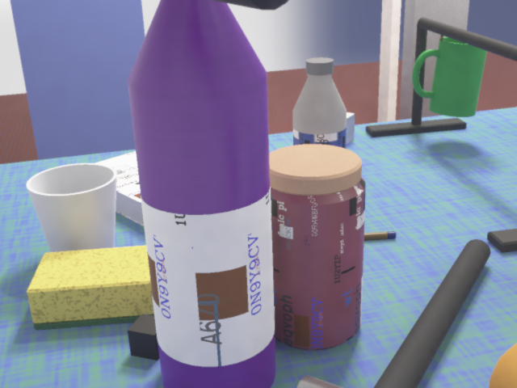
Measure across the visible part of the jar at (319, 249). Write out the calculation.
Real size ≈ 16.4 cm
Edges: (316, 144), (323, 349)
Size in the image = √((323 − 316)² + (349 − 144)²) = 205 px
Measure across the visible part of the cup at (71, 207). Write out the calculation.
Real size ≈ 7.7 cm
Edges: (35, 210), (115, 204)
Size in the image = √((115 − 35)² + (210 − 204)²) = 80 px
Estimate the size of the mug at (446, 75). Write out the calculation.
Real size ≈ 10.7 cm
Edges: (440, 114), (453, 39)
Size in the image = √((453 − 440)² + (114 − 39)²) = 76 px
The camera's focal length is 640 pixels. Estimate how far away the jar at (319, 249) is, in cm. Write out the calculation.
Depth = focal length × real size / size in the image = 640 × 16.4 / 205 = 51.2 cm
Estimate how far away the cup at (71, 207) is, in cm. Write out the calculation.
Depth = focal length × real size / size in the image = 640 × 7.7 / 80 = 61.6 cm
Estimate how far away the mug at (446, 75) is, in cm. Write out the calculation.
Depth = focal length × real size / size in the image = 640 × 10.7 / 76 = 90.1 cm
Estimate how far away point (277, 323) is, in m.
0.518
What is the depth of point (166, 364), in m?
0.462
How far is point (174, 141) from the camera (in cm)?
38.1
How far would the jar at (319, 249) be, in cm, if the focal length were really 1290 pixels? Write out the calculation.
Depth = focal length × real size / size in the image = 1290 × 16.4 / 205 = 103.2 cm
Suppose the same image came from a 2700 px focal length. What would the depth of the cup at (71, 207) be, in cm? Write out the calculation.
Depth = focal length × real size / size in the image = 2700 × 7.7 / 80 = 259.9 cm
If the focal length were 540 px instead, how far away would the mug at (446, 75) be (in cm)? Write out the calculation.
Depth = focal length × real size / size in the image = 540 × 10.7 / 76 = 76.0 cm
